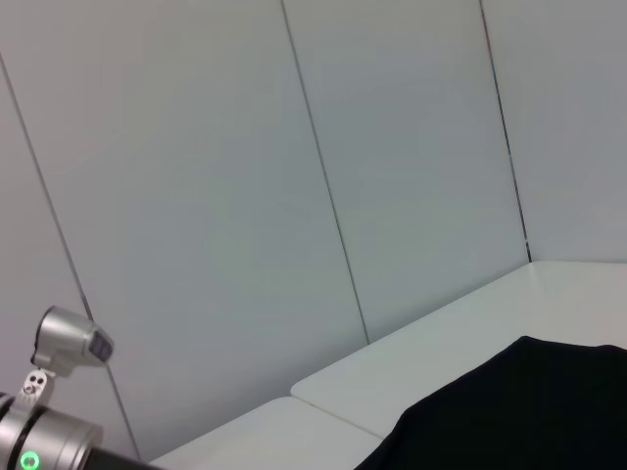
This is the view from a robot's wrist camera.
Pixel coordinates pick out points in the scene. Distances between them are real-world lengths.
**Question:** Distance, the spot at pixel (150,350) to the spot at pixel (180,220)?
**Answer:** 7.2 inches

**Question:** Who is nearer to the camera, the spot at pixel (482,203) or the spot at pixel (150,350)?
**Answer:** The spot at pixel (150,350)

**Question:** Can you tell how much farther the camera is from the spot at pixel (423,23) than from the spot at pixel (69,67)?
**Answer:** 8.7 inches

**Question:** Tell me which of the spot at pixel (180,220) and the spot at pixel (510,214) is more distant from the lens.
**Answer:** The spot at pixel (510,214)

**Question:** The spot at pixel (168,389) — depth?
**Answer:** 33.1 inches

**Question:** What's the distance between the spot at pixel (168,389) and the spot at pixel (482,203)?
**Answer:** 24.2 inches

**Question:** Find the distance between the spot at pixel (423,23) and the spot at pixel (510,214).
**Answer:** 14.8 inches

